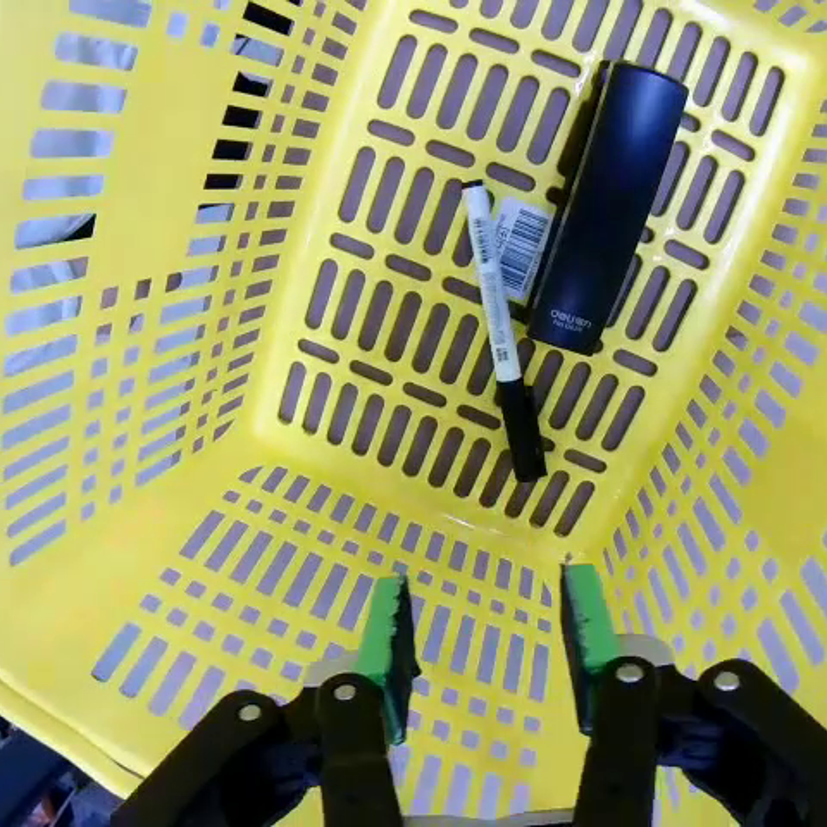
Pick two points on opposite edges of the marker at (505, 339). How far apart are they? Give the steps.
Actual span ≈ 13.6 cm
Edge pixels: (475, 182), (532, 480)
Span in pixels = √((532 - 475)² + (480 - 182)²) = 303 px
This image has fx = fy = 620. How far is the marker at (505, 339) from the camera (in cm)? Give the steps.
Depth = focal length · actual span / span in pixels = 620 · 13.6 / 303 = 27.8 cm
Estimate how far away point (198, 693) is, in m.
0.194
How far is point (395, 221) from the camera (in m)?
0.262
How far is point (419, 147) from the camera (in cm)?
24.9
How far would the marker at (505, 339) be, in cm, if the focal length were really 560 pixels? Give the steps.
Depth = focal length · actual span / span in pixels = 560 · 13.6 / 303 = 25.1 cm
